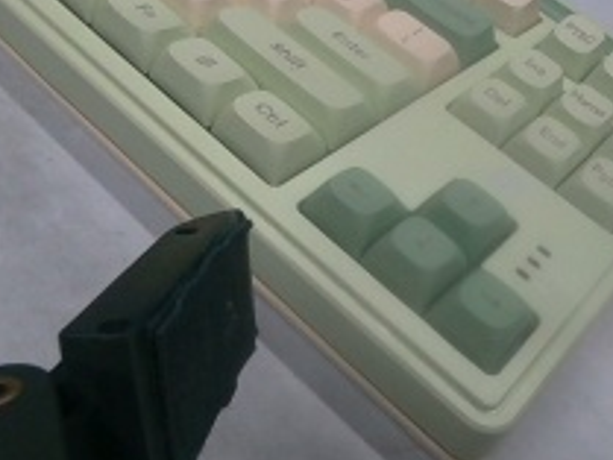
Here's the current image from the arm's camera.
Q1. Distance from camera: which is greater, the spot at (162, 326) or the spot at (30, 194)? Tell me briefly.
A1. I'd go with the spot at (30, 194).

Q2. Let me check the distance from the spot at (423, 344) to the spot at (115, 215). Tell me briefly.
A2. I get 0.08 m.

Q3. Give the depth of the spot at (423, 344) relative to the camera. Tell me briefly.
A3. Roughly 0.13 m from the viewpoint.

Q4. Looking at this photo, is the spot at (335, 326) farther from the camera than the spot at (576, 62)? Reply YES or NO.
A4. NO.

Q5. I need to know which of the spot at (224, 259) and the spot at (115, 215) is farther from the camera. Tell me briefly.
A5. The spot at (115, 215) is deeper.

